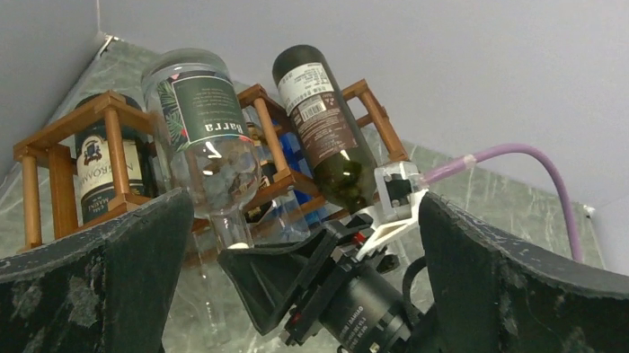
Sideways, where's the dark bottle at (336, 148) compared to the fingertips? 22mm to the right
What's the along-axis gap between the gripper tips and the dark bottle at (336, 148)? about 189mm
